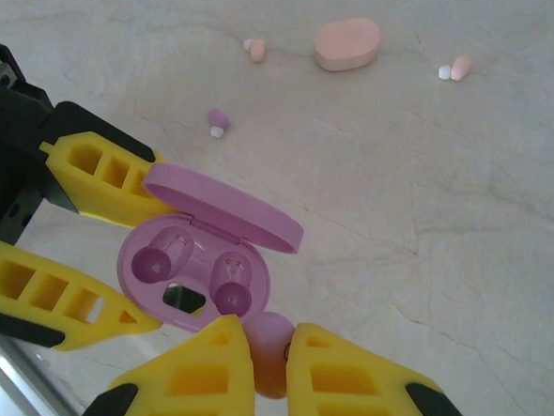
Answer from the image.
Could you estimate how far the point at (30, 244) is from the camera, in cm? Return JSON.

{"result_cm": 34.9}

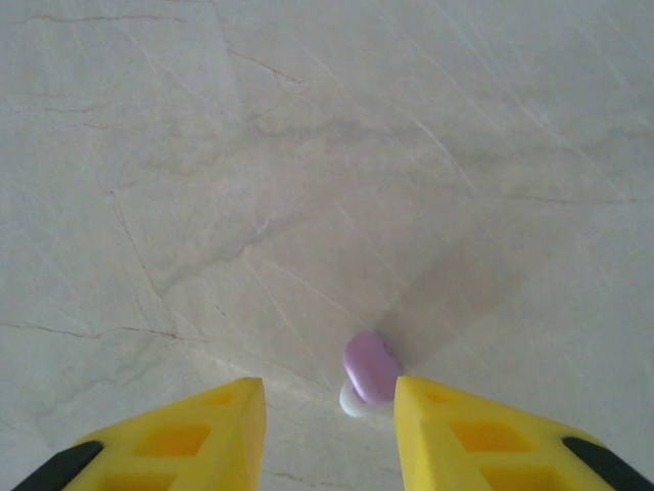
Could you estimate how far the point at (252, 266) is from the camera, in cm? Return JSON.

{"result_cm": 13.7}

